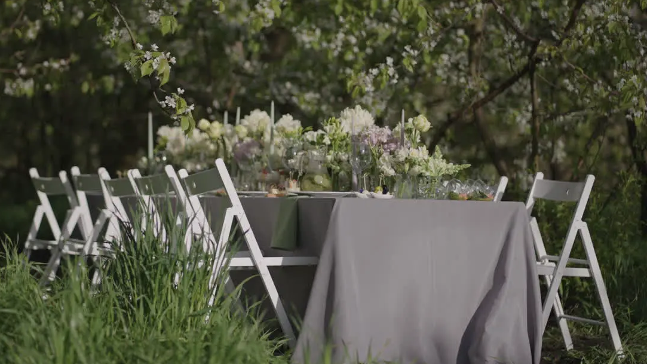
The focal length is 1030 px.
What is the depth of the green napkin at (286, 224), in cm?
478.9
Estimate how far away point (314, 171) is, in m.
5.449
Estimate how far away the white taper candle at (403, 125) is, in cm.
526.2
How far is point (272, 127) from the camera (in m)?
5.961
